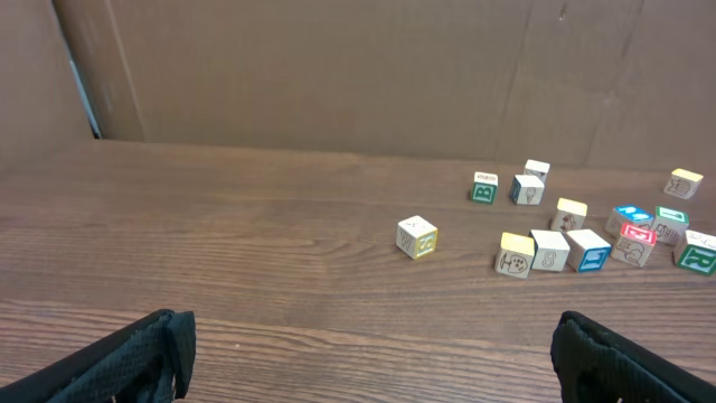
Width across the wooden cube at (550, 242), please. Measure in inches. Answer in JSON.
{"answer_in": 1.2}
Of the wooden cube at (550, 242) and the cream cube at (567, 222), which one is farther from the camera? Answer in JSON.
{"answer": "cream cube"}
